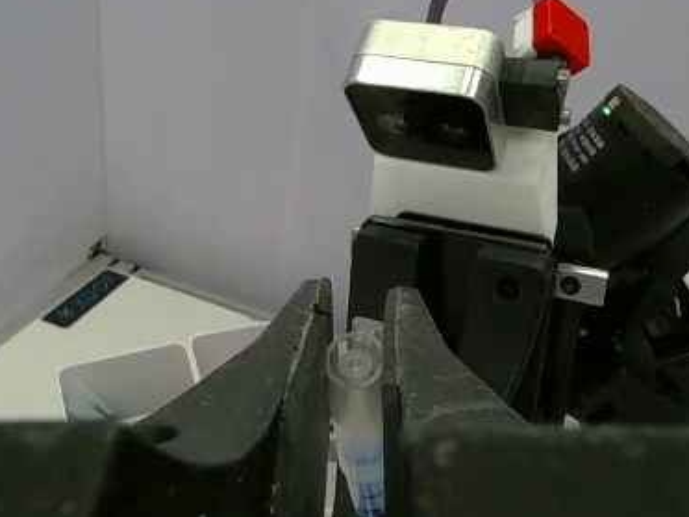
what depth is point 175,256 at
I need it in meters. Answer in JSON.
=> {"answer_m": 0.894}
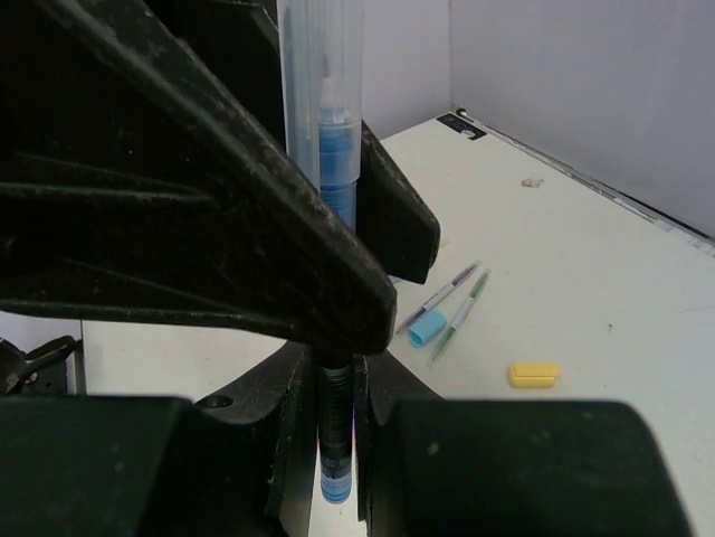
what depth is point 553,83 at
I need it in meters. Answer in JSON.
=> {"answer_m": 0.645}
